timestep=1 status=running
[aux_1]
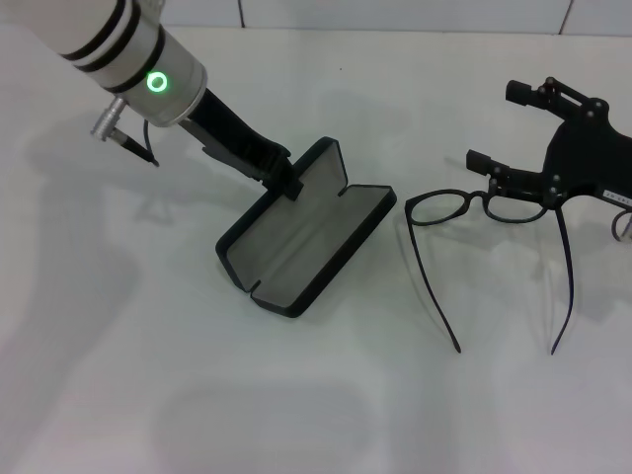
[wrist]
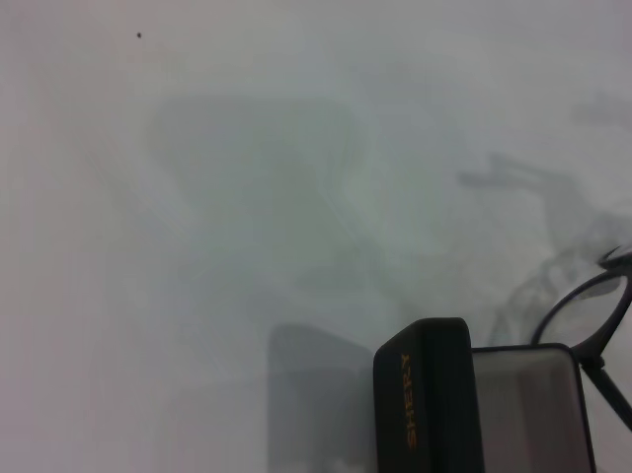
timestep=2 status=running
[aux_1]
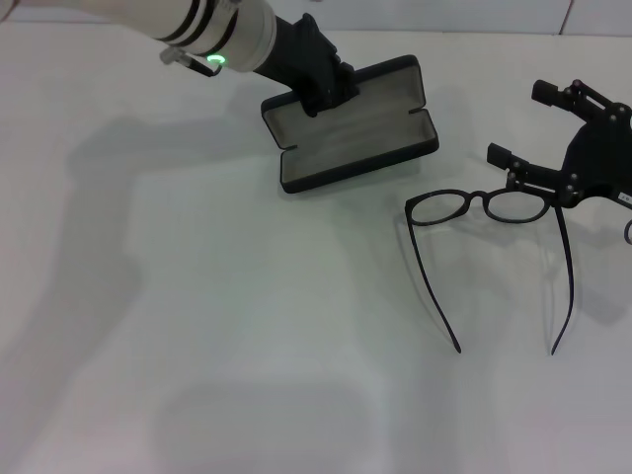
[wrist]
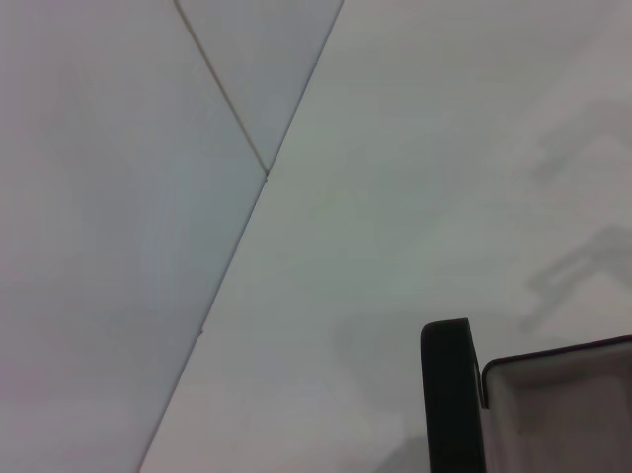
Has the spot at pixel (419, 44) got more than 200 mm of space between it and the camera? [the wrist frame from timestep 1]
yes

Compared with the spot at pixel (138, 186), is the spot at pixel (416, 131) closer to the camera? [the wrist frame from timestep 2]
no

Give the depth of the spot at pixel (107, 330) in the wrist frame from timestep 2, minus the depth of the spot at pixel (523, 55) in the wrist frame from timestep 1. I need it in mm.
-76

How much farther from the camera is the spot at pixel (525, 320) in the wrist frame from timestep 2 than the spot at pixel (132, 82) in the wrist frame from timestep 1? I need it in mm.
45

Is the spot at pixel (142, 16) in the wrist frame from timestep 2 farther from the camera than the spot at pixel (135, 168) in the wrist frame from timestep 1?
yes

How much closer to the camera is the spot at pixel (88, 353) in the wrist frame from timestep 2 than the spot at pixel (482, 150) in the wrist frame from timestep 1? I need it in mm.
45

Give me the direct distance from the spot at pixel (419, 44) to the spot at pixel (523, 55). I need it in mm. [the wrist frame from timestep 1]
77

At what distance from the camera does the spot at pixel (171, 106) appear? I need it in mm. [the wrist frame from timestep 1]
273

